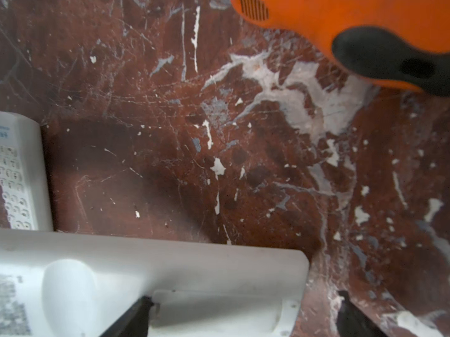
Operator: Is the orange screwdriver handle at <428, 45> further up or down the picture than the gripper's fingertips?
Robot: up
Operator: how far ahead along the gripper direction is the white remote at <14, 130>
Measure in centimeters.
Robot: 12.1 centimeters
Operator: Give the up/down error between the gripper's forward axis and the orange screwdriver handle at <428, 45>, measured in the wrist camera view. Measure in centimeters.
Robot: up: 9.5 centimeters
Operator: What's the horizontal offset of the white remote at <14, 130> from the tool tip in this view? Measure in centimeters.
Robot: left: 18.8 centimeters
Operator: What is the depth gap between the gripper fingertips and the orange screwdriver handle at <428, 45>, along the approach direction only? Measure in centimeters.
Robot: 1.3 centimeters
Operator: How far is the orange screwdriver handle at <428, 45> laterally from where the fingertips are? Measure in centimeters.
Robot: right: 5.8 centimeters
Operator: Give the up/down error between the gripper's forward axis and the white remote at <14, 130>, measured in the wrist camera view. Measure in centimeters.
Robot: up: 4.9 centimeters
